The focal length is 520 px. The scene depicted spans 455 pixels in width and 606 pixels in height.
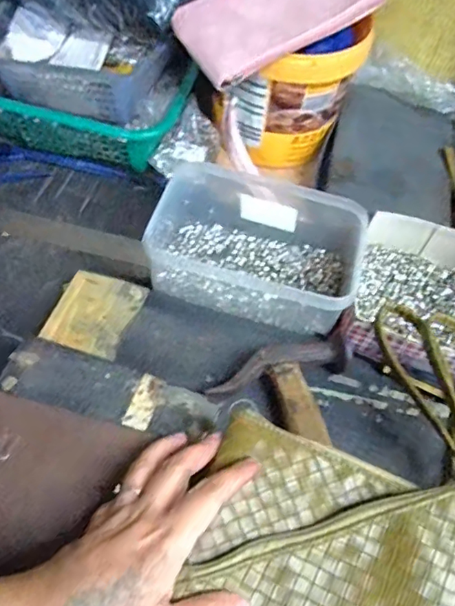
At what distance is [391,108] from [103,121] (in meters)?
0.38

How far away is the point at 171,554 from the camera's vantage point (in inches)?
10.22

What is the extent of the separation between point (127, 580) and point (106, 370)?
183 millimetres

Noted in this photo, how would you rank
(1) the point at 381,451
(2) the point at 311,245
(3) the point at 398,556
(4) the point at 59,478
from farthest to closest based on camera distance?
(2) the point at 311,245, (1) the point at 381,451, (4) the point at 59,478, (3) the point at 398,556

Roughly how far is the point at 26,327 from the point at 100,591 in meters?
0.30

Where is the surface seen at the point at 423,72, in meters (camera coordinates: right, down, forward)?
(0.248, -0.291, 0.668)

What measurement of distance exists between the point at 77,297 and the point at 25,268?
81 mm

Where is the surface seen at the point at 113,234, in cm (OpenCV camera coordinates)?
(-12.3, -7.3, 56.0)

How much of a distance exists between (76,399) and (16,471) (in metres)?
0.07

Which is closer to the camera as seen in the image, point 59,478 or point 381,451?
point 59,478

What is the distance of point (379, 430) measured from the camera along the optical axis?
1.446 feet

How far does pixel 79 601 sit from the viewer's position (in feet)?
0.78

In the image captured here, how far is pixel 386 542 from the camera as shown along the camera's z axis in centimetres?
29.3

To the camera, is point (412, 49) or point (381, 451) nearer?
point (381, 451)

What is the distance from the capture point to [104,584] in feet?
0.80

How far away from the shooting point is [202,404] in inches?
15.70

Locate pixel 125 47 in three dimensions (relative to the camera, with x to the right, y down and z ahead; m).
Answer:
(-0.118, -0.295, 0.606)

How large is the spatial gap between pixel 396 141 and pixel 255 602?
562 mm

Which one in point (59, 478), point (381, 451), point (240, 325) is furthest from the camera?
point (240, 325)

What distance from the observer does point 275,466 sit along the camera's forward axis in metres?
0.32

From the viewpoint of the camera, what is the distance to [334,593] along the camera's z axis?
284 millimetres

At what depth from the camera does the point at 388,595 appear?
0.920 feet

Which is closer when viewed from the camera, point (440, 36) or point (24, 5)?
point (24, 5)
